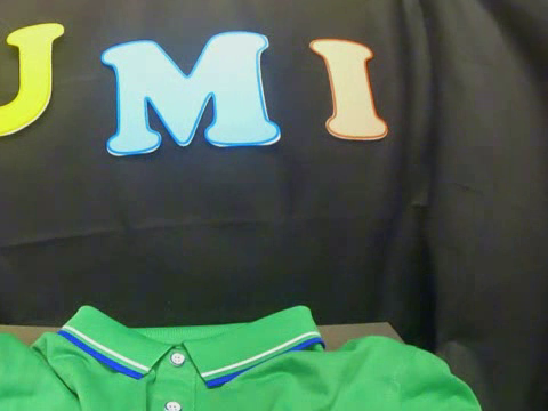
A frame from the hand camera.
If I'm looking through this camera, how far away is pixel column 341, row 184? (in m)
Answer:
The estimated depth of pixel column 341, row 184 from the camera is 0.886 m.
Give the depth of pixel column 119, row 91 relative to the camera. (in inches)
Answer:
Measured from the camera, pixel column 119, row 91 is 28.9 in away.
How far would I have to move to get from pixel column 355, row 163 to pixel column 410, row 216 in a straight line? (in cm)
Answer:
The direct distance between pixel column 355, row 163 and pixel column 410, row 216 works out to 22.0 cm.
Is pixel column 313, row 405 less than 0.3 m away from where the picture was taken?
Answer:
yes
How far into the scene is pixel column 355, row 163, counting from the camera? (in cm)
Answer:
The estimated depth of pixel column 355, row 163 from the camera is 89.2 cm.
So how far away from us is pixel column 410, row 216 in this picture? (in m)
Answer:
Pixel column 410, row 216 lies at roughly 0.950 m from the camera.
